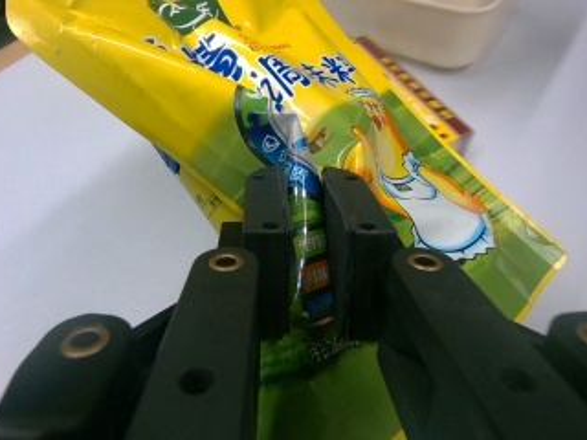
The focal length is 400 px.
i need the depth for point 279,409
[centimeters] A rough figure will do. I'd say 9 centimeters.
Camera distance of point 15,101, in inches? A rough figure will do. Depth: 13 inches.
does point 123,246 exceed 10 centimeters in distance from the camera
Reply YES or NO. YES
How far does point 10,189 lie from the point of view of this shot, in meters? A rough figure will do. Looks like 0.26 meters.
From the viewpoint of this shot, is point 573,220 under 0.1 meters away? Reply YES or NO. NO
